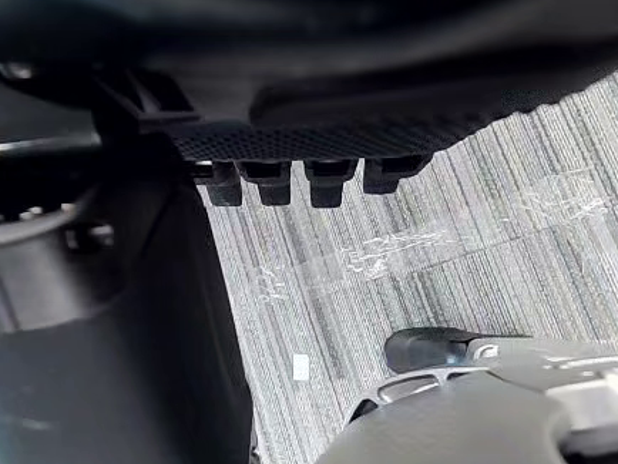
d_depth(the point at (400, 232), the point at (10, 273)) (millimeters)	607
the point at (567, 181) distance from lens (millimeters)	610
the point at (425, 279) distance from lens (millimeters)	632
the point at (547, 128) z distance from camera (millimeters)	625
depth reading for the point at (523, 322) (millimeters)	597
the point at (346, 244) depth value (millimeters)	664
